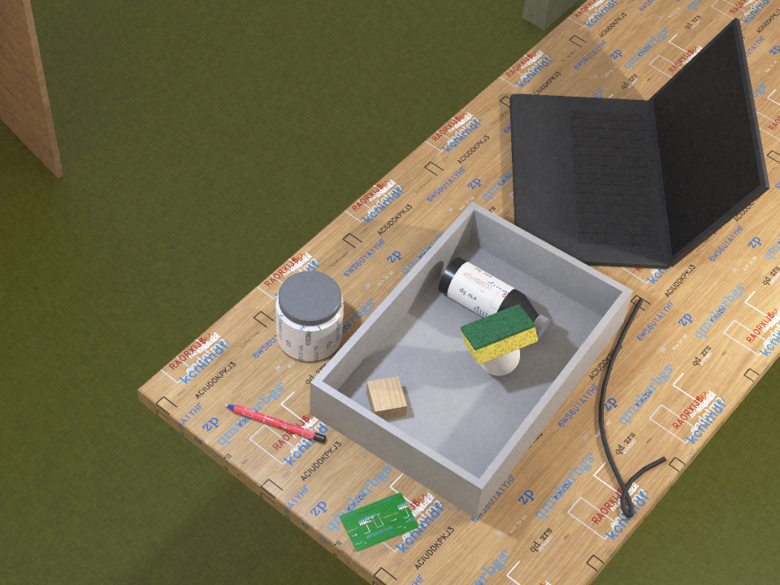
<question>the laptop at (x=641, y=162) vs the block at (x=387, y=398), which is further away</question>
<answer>laptop</answer>
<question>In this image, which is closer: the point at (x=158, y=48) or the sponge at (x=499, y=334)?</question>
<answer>sponge at (x=499, y=334)</answer>
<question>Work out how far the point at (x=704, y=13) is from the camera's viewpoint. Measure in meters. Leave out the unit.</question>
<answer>2.43</answer>
